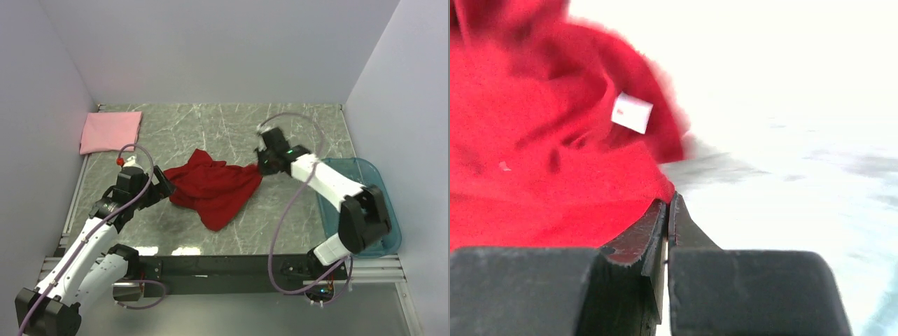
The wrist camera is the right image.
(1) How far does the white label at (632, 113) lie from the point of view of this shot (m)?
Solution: approximately 0.219 metres
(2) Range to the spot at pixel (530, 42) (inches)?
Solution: approximately 8.5 inches
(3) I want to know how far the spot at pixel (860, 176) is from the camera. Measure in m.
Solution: approximately 0.231 metres
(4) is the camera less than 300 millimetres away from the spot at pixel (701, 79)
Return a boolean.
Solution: true
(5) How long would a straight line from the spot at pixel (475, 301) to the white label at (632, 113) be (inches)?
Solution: approximately 7.8 inches
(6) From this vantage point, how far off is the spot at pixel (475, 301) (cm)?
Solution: approximately 3.0 centimetres
